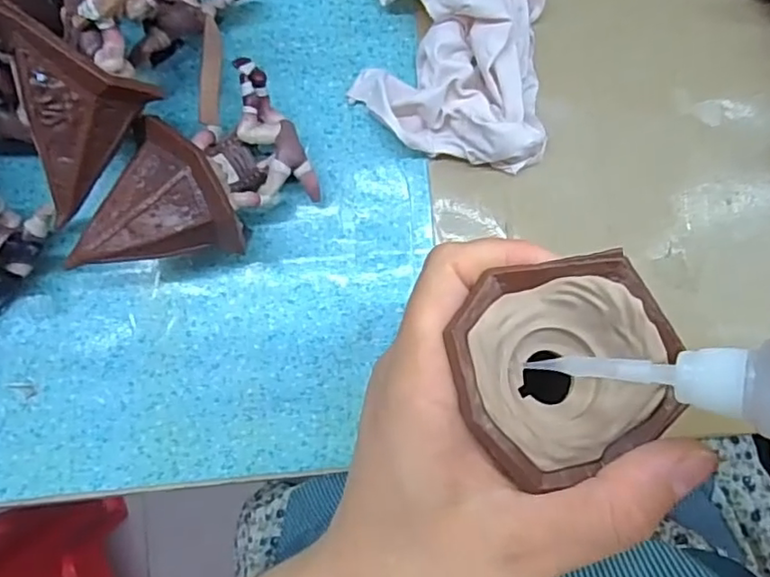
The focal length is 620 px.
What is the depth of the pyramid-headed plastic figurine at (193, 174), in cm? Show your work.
Edge pixels: (67, 265), (292, 123)
Actual size ≈ 11.6 cm
Size in pixels = sqrt((292 - 67)^2 + (265 - 123)^2) = 266 px
Depth = focal length * actual size / size in pixels = 620 * 11.6 / 266 = 27.0 cm
